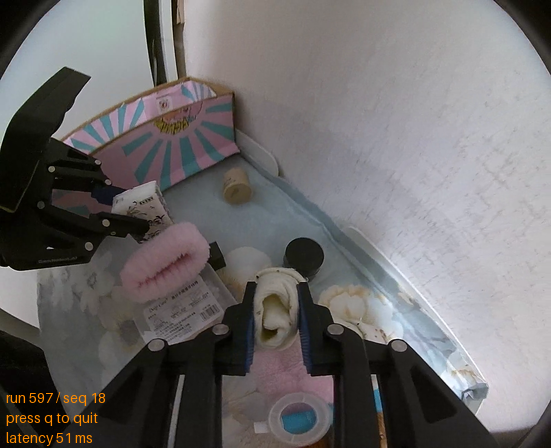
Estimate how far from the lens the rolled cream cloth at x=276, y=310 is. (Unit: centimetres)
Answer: 10.0 centimeters
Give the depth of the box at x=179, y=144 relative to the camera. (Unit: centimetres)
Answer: 23.0 centimeters
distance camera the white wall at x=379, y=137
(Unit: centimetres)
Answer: 14.3 centimeters
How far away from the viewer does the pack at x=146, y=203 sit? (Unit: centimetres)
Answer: 15.0 centimeters
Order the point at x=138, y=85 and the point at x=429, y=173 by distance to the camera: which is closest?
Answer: the point at x=429, y=173
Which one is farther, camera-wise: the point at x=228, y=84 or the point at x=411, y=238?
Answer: the point at x=228, y=84
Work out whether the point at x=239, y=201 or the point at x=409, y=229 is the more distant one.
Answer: the point at x=239, y=201
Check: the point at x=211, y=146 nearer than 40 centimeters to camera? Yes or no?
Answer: yes
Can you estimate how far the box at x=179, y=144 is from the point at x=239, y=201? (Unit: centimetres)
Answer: 10.7 centimeters
